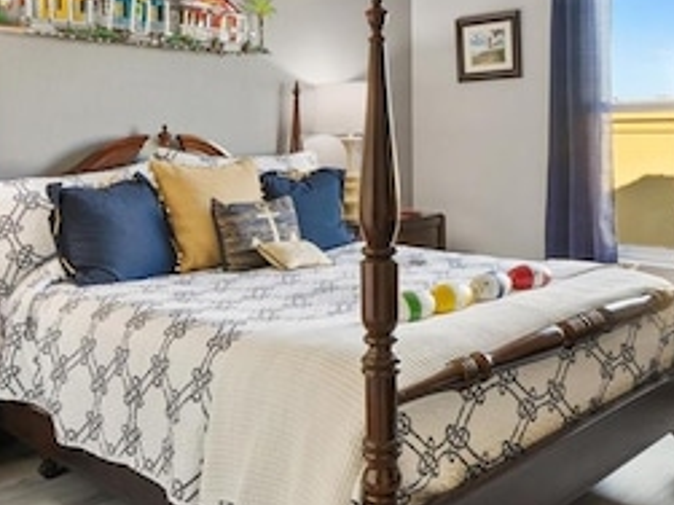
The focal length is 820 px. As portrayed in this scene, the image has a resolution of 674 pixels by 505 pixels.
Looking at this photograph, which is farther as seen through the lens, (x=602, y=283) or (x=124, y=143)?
(x=124, y=143)

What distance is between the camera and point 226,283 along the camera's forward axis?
299 cm

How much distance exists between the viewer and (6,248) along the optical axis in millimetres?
3189

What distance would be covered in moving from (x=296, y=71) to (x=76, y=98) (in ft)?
4.04

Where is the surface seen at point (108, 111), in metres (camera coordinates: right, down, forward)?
(-1.01, -0.65, 3.81)

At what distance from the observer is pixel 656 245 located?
165 inches

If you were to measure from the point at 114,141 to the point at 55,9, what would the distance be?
62cm

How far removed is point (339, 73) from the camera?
4688mm

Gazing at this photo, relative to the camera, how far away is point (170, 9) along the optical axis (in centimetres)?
389

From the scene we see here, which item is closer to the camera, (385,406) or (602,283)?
(385,406)

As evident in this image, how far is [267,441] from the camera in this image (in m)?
2.04

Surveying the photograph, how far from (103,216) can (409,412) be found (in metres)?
1.65

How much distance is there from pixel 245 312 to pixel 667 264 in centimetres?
251

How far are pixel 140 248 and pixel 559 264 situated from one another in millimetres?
1548

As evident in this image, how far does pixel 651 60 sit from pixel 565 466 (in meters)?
2.49

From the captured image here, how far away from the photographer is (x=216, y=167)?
353 centimetres

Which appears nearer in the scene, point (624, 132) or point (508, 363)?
point (508, 363)

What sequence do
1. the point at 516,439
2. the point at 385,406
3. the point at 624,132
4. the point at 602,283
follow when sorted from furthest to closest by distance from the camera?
the point at 624,132 > the point at 602,283 > the point at 516,439 > the point at 385,406

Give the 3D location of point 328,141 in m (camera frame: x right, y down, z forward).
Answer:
(-0.03, -0.65, 4.70)

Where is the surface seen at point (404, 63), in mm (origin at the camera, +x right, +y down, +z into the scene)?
(429, -1194, 5002)

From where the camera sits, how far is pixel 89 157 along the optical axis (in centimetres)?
371

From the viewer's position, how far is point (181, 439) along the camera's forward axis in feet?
7.57

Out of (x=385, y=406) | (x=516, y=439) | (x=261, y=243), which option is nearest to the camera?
(x=385, y=406)
